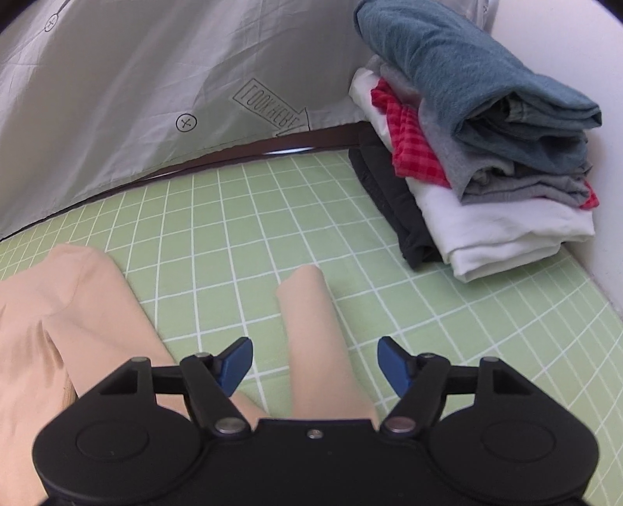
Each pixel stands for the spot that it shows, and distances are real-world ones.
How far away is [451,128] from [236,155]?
1.090ft

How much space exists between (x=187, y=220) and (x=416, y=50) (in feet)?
0.967

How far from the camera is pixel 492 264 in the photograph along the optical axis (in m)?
0.227

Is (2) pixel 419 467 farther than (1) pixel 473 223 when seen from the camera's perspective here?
No

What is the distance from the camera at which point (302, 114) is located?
384 mm

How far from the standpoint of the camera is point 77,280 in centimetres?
23.5

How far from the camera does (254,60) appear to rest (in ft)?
0.937

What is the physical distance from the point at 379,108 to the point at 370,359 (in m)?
0.274

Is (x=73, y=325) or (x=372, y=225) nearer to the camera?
(x=73, y=325)

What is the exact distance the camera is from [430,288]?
0.827 ft

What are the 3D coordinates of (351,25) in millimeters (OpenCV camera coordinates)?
(45, -332, 287)

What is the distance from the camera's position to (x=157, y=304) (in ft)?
0.747

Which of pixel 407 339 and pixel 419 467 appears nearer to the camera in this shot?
pixel 419 467

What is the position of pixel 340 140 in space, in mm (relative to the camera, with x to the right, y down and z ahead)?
(36, -209, 433)

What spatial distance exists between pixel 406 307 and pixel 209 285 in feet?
0.568

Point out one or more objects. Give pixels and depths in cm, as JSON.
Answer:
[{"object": "grey printed sheet", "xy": [155, 77], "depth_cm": 27.1}, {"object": "mat", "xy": [447, 323], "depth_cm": 22.5}]

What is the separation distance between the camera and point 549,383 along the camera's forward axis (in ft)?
0.585

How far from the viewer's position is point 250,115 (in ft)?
1.132
